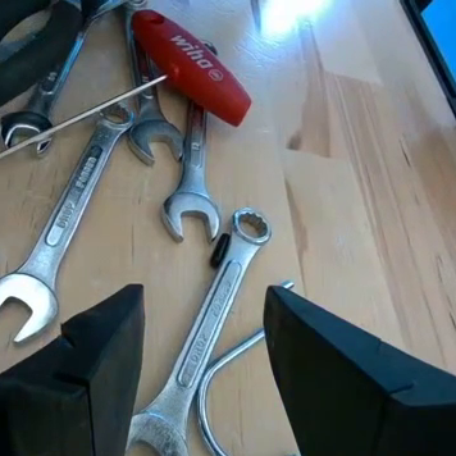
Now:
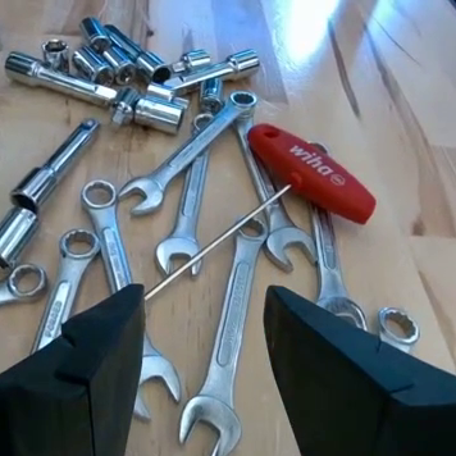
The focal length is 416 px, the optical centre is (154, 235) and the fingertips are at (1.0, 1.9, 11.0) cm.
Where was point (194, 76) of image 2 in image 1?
out of view
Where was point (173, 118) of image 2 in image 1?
out of view
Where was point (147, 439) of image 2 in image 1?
out of view
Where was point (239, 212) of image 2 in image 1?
[107, 97]
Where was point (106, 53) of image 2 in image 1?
out of view
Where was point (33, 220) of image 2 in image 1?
out of view
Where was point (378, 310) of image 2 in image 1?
[235, 210]
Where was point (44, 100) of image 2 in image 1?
out of view
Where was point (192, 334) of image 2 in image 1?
[26, 213]
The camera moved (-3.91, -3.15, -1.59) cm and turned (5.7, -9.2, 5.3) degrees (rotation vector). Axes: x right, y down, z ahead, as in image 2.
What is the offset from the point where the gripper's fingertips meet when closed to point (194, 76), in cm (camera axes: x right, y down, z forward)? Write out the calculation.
Match in image 1: out of view, so can't triangulate
Estimated depth ≈ 26.5 cm
Right of the camera = (x - centre x) * depth / focal length = (194 - 154) * 26.5 / 416 = 2.5 cm
Down from the camera = (y - centre y) * depth / focal length = (76 - 235) * 26.5 / 416 = -10.1 cm
Offset = (right, down, depth) - fingertips = (2.5, -10.1, 26.5) - (1.0, 1.9, 11.0) = (1.5, -12.0, 15.5) cm
Is that point where the fingertips would close? no
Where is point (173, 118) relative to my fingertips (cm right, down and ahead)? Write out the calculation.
Match in image 1: out of view, so can't triangulate
Estimated depth ≈ 23.7 cm
Right of the camera = (x - centre x) * depth / focal length = (173 - 154) * 23.7 / 416 = 1.1 cm
Down from the camera = (y - centre y) * depth / focal length = (118 - 235) * 23.7 / 416 = -6.7 cm
Offset = (right, down, depth) - fingertips = (1.1, -6.7, 23.7) - (1.0, 1.9, 11.0) = (0.1, -8.6, 12.7) cm
Is that point where the fingertips would close? no
